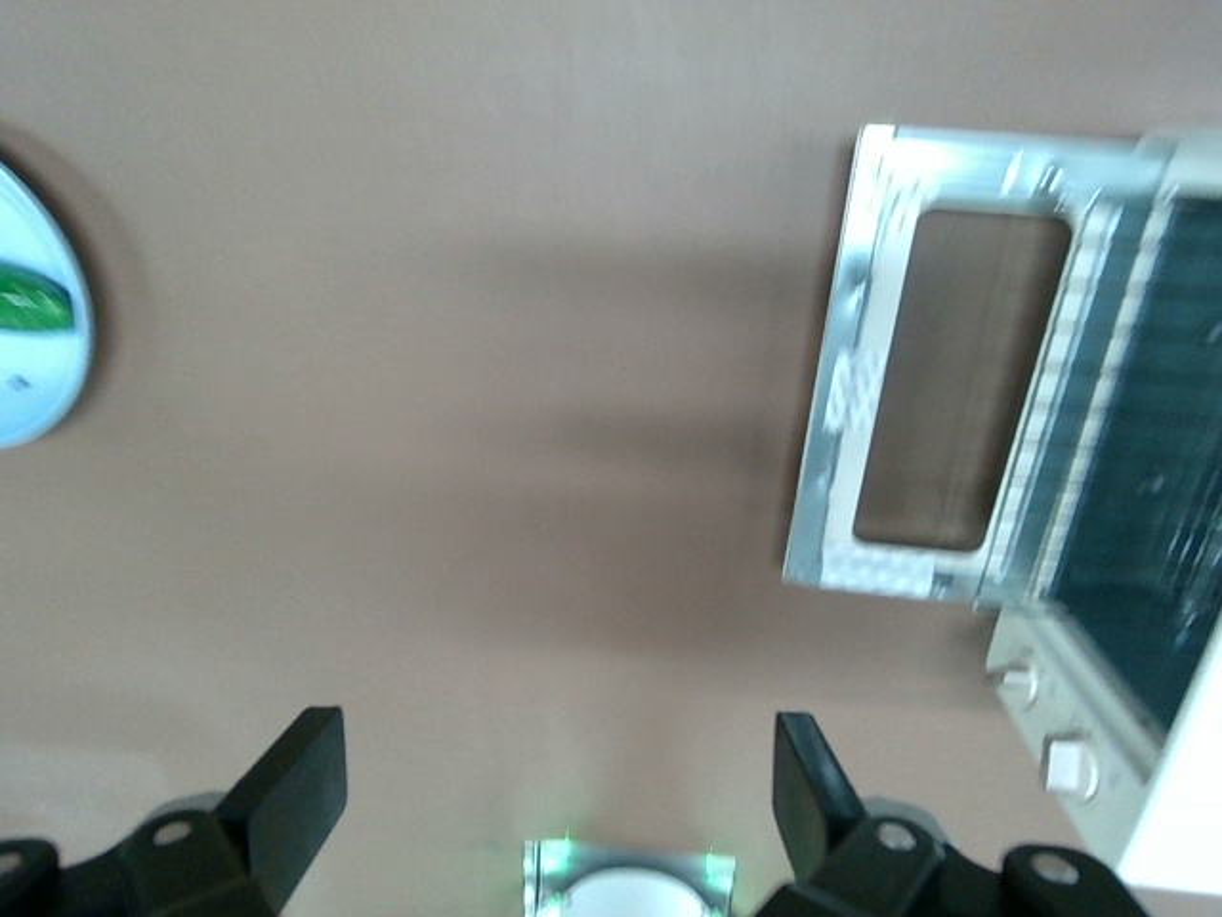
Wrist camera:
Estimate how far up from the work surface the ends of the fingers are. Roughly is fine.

37 cm

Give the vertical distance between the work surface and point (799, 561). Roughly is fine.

3 cm

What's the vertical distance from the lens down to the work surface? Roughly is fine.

49 cm

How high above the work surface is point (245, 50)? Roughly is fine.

0 cm

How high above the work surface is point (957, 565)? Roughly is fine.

3 cm

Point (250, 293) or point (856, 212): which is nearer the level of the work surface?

point (250, 293)

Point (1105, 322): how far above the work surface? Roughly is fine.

4 cm

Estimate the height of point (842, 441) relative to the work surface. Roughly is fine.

3 cm

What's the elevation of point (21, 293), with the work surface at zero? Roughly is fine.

2 cm

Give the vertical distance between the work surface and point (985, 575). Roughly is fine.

4 cm

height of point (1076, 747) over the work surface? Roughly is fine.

15 cm

